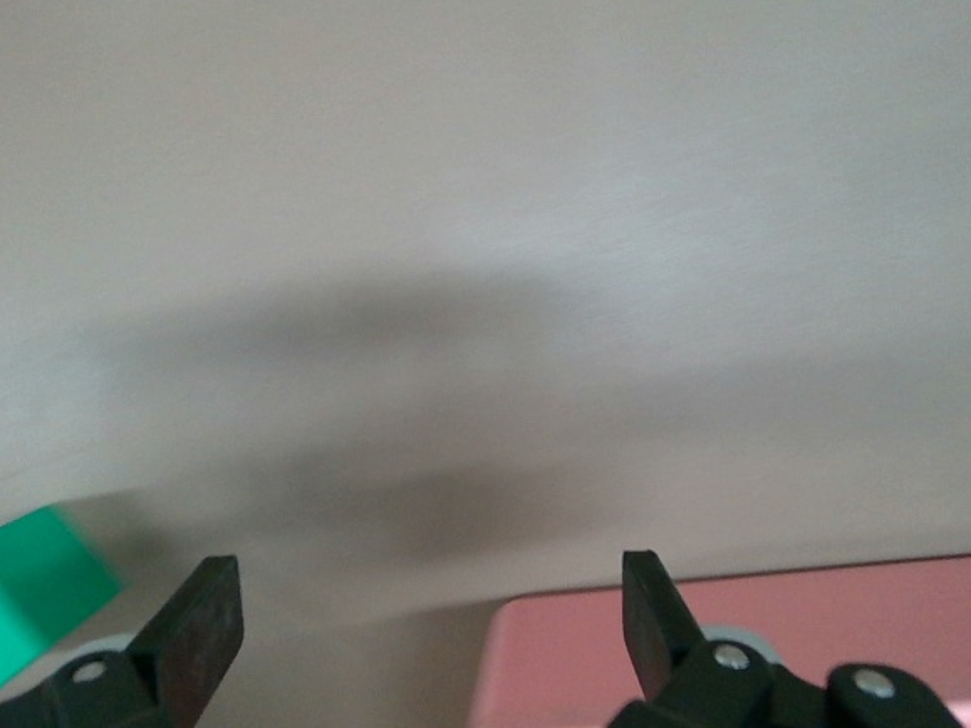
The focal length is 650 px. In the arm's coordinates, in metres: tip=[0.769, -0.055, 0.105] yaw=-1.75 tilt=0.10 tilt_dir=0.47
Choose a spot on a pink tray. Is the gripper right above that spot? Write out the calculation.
Pink tray: at (928, 618)
Spot straight below the gripper: (463, 461)
Gap right in the picture ≈ 0.160 m
Gap up in the picture ≈ -0.043 m
Picture right, in the arm's axes = (cos(yaw), sin(yaw)) = (cos(-1.75), sin(-1.75)) = (-0.178, -0.984)
Picture up, in the arm's axes = (-sin(yaw), cos(yaw)) = (0.984, -0.178)
Move = gap right · picture right + gap up · picture up = 0.160 · (-0.178, -0.984) + (-0.043) · (0.984, -0.178) = (-0.071, -0.150) m
Target = tip + move = (0.769, -0.055) + (-0.071, -0.150) = (0.698, -0.205) m
Length of the move = √((-0.071)² + (-0.150)²) = 0.166 m
Lined up (within 0.02 m)? 0.166 ≥ 0.02, so no
